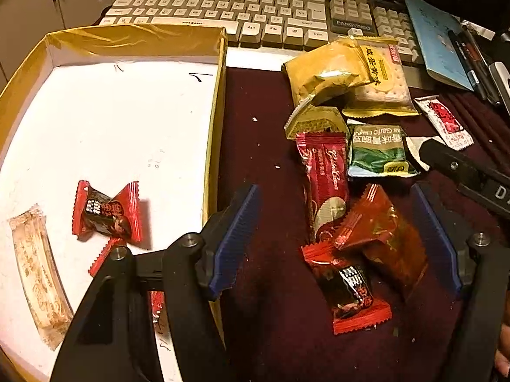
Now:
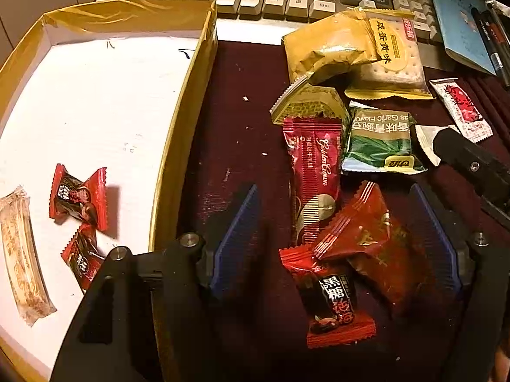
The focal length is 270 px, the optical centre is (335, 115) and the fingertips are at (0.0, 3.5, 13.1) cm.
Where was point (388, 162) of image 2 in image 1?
[386, 168]
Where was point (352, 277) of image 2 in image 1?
[366, 267]
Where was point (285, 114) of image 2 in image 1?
[295, 130]
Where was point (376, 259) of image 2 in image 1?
[388, 245]
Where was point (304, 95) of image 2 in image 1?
[310, 114]
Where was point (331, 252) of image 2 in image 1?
[349, 243]
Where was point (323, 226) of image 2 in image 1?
[338, 224]
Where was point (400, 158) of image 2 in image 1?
[396, 164]
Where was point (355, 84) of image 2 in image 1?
[351, 104]
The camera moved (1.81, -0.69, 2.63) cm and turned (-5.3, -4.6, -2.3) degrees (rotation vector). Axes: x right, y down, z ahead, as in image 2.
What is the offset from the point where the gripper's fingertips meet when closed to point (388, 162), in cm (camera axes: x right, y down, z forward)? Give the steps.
In image 1: (386, 168)
Lens distortion: small
Without the rotation = (386, 168) rotated by (5.3, 4.6, 2.3) degrees = (406, 146)
Disparity in x = 406 − 388 = 18 px
Pixels from centre = 406 − 335 = 71 px
Depth = (focal length × move right − pixels from centre × move ahead) ÷ disparity = (270 × 1.81 − 71 × 2.63) ÷ 18 = (488.7 − 186.73) ÷ 18 = 301.97 ÷ 18 = 16.8 cm
Right of the camera = (x − centre x) × depth ÷ focal length = (388 − 335) × 16.8 ÷ 270 = 3.3 cm
Down from the camera = (y − centre y) × depth ÷ focal length = (162 − 115) × 16.8 ÷ 270 = 2.9 cm
From the fingertips = (right, down, depth) − fingertips = (3.3, 2.9, 16.8) − (0.0, 3.5, 13.1) = (3.3, -0.6, 3.7) cm
Would closing now pinch that exact spot? no
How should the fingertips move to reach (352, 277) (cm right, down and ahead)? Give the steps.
In image 1: (366, 267)
Lens distortion: large, but it has little effect on this depth
Without the rotation = (366, 267) rotated by (5.3, 4.6, 2.3) degrees = (381, 239)
Disparity in y = 239 − 277 = -38 px
Pixels from centre = 239 − 115 = 124 px
Depth = (focal length × move down − pixels from centre × move ahead) ÷ disparity = (270 × (-0.69) − 124 × 2.63) ÷ (-38) = (-186.3 − 326.12) ÷ (-38) = -512.42 ÷ (-38) = 13.5 cm
Right of the camera ≈ 1.0 cm
Down from the camera ≈ 9.3 cm
From the fingertips = (right, down, depth) − fingertips = (1.0, 9.3, 13.5) − (0.0, 3.5, 13.1) = (1.0, 5.8, 0.4) cm
Would closing now pinch that exact spot? no
